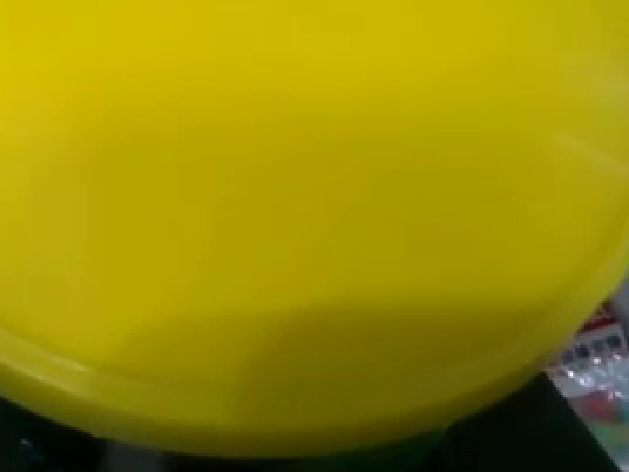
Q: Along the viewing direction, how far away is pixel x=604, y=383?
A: 72.0 cm
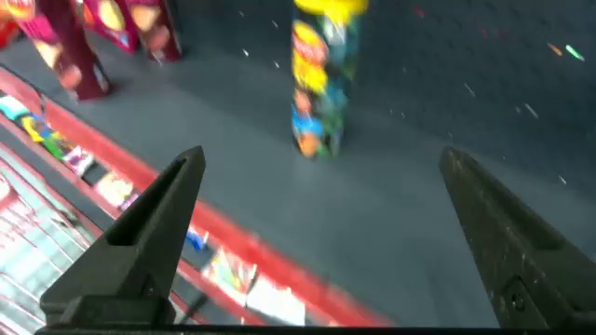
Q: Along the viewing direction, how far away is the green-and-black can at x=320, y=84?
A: 32.0 cm
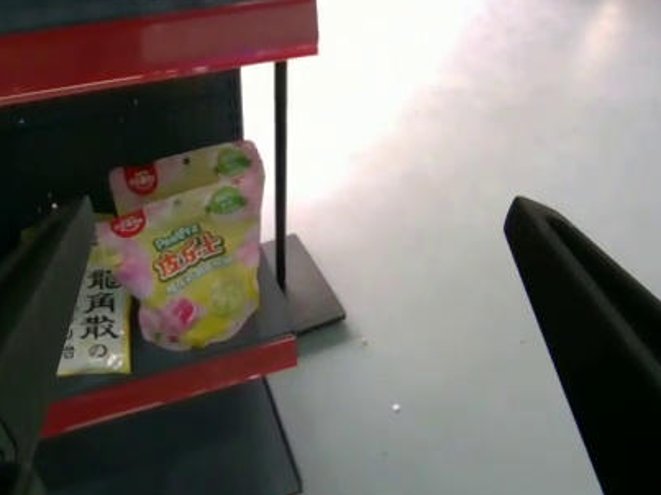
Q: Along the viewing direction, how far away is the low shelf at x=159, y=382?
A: 62.8 cm
